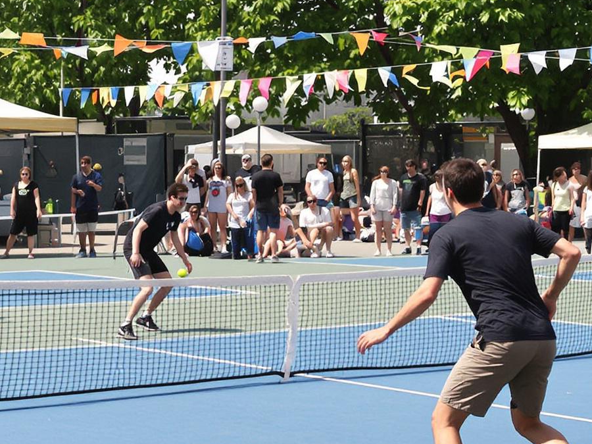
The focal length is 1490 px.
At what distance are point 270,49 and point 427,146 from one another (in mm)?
5308

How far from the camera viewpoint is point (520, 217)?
748 cm

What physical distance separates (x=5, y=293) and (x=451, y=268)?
13764 millimetres

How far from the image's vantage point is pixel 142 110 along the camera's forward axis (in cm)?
4429

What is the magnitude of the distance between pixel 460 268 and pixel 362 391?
4506 millimetres

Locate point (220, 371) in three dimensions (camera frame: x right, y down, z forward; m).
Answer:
(-0.65, 1.28, 12.77)

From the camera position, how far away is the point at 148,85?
3768 cm

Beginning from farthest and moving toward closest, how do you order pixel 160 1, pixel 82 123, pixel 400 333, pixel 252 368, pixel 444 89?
pixel 82 123 → pixel 160 1 → pixel 444 89 → pixel 400 333 → pixel 252 368

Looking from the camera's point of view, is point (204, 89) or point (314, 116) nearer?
point (204, 89)

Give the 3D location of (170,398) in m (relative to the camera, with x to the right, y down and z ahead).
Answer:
(-0.95, 1.33, 11.22)

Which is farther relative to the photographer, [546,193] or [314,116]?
[314,116]

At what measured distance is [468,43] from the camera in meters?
31.6

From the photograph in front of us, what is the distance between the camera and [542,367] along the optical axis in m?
7.23

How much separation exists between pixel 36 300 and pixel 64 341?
4863 mm

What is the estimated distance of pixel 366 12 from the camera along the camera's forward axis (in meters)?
34.3

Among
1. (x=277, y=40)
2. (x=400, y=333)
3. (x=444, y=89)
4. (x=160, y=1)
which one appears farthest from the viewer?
(x=160, y=1)

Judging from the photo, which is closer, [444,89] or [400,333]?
[400,333]

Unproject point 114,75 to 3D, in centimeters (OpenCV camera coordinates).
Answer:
(-538, -434, 4400)

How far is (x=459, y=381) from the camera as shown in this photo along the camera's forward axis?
7177mm

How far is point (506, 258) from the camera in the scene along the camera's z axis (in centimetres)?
721

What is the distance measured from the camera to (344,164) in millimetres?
33746

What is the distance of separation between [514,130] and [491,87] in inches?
106

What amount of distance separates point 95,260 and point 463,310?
396 inches
